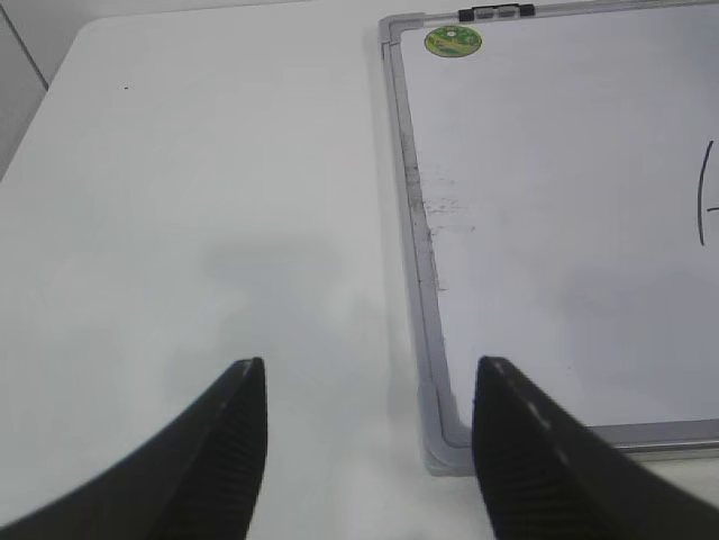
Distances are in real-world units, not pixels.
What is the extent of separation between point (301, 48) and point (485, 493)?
1.733 ft

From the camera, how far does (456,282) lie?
37.2 cm

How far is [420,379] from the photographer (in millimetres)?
333

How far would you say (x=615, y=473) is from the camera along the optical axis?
0.075 m

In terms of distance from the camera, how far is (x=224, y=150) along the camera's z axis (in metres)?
0.478

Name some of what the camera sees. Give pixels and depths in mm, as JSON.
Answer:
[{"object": "white table", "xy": [203, 203], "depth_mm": 441}]

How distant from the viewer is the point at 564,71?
503 millimetres

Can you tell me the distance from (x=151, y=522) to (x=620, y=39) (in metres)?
0.584

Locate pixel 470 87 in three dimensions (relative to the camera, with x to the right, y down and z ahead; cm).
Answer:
(10.0, -14.8, 49.9)

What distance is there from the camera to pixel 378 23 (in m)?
0.585

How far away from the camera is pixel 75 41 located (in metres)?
0.605

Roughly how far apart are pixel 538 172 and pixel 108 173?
1.156 feet

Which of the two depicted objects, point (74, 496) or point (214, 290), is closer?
point (74, 496)

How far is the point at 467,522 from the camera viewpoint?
287 millimetres

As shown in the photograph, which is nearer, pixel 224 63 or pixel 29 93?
pixel 224 63

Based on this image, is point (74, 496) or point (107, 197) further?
point (107, 197)

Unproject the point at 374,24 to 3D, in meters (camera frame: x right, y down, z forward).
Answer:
(0.016, -0.240, 0.586)

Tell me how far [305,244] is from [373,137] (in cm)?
12.6
